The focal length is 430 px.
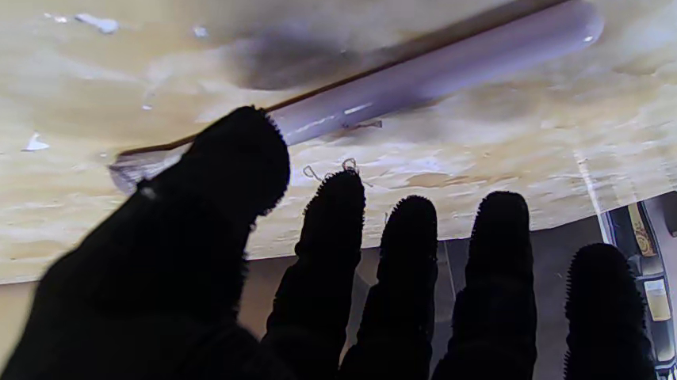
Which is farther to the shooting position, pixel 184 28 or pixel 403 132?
pixel 403 132

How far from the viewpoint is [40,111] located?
122 millimetres

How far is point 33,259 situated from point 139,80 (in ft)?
0.940

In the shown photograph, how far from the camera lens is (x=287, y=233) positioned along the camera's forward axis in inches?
13.83

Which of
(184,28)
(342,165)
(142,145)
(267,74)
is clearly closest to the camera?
(184,28)

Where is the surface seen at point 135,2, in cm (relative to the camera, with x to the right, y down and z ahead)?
(-3.9, -3.7, 8.6)

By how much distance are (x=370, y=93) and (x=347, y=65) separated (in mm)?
10

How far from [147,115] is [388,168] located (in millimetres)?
114

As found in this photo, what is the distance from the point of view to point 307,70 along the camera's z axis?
0.116 metres

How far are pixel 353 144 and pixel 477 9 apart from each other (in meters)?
0.082

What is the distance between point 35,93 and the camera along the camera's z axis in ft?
0.370

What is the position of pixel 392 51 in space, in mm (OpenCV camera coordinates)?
(14, -36, 112)

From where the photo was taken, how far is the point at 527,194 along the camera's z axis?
0.309 metres

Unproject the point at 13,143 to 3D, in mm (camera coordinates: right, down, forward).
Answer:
(-102, -15, 140)

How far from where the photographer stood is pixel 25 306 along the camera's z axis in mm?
419

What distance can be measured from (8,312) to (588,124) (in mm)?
495

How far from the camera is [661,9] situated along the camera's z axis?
0.347 feet

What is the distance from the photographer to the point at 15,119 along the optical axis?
0.124 metres

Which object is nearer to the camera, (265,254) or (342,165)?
(342,165)

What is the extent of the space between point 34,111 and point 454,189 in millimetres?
219

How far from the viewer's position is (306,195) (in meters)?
0.244

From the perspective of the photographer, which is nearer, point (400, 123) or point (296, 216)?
point (400, 123)

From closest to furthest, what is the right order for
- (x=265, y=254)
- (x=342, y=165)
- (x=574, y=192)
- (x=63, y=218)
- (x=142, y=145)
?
(x=142, y=145), (x=342, y=165), (x=63, y=218), (x=574, y=192), (x=265, y=254)
